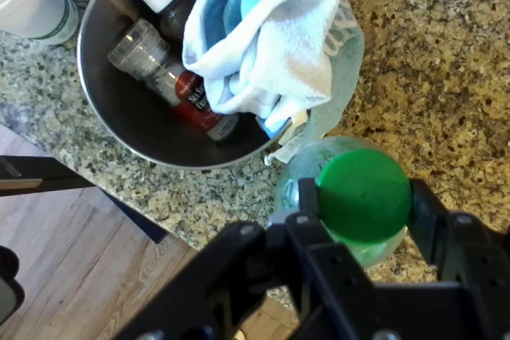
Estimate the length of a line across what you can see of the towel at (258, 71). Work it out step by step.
Physical span ≈ 14.0 cm
Endpoints: (192, 71), (358, 71)
Span in the image = 358 - 192 = 166 px
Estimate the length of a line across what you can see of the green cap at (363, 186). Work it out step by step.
Physical span ≈ 4.0 cm
Endpoints: (360, 149), (368, 244)
Span in the image = √((368 - 360)² + (244 - 149)²) = 95 px
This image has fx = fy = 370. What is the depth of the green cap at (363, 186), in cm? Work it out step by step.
Distance from the camera = focal length · physical span / span in the image = 370 · 4.0 / 95 = 15.6 cm
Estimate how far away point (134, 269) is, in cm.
131.5
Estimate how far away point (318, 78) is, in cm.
27.1
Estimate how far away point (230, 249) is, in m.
0.11
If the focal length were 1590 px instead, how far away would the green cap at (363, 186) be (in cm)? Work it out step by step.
Distance from the camera = focal length · physical span / span in the image = 1590 · 4.0 / 95 = 66.9 cm
